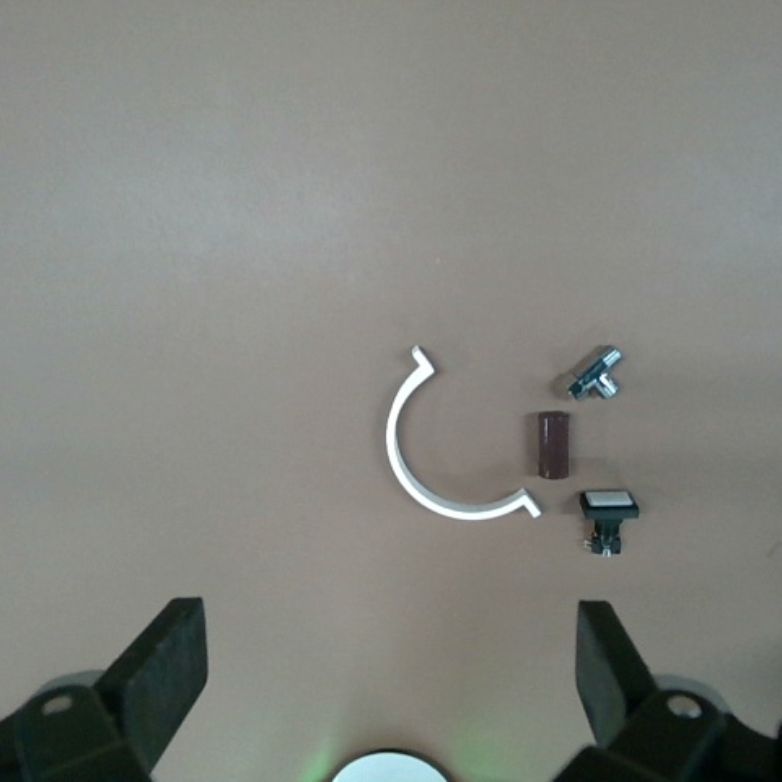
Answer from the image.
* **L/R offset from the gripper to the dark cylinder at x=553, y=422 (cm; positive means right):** 12.4
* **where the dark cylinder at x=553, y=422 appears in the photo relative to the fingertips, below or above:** above
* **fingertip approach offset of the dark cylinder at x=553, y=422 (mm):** 427
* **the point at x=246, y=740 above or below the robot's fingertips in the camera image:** below
